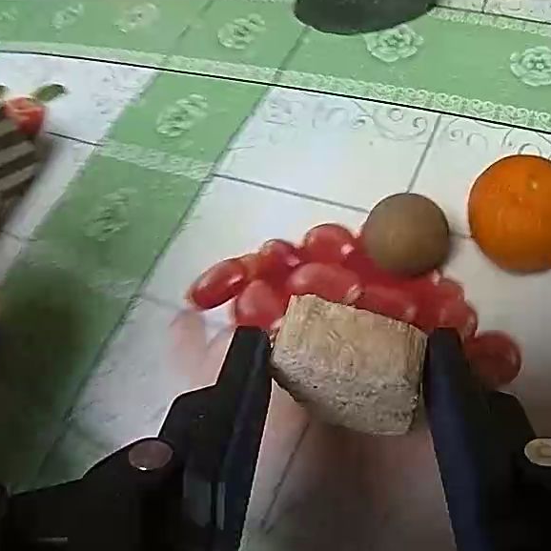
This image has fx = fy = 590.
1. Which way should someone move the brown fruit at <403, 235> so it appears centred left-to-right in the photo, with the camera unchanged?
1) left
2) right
1
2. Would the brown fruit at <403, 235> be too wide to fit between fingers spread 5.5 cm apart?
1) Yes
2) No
2
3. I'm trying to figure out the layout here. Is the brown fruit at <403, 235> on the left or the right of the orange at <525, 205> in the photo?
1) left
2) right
1
